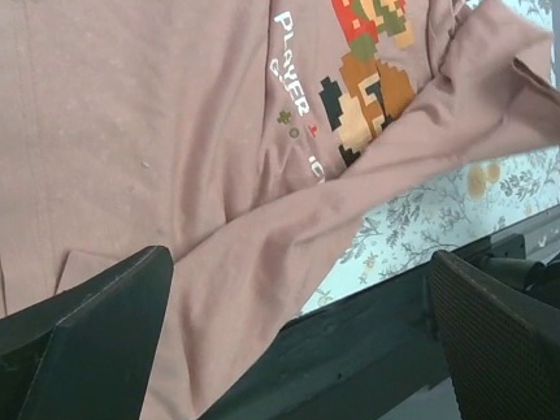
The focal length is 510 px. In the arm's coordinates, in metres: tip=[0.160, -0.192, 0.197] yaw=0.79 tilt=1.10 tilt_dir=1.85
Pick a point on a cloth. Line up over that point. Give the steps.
Cloth: pixel (208, 72)
Going straight down, the gripper lands at: (73, 234)
Offset right in the picture: about 0.085 m
Offset up in the picture: about 0.104 m
Picture right, in the arm's axes = (cos(yaw), sin(yaw)) = (cos(0.79), sin(0.79)) = (0.704, 0.710)
Picture up, in the arm's axes = (-sin(yaw), cos(yaw)) = (-0.710, 0.704)
Move = offset right * picture right + offset up * picture up = 0.085 * (0.704, 0.710) + 0.104 * (-0.710, 0.704) = (-0.014, 0.134) m
Goal = tip + move = (0.160, -0.192) + (-0.014, 0.134) = (0.146, -0.058) m
Length of the move = sqrt((-0.014)^2 + 0.134^2) = 0.135 m
Lined up already (within 0.02 m)? 0.135 >= 0.02, so no
